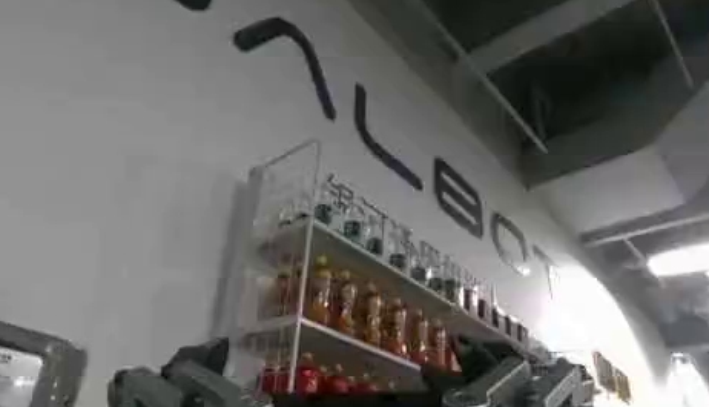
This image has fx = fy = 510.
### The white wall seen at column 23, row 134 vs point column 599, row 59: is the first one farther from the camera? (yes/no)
no

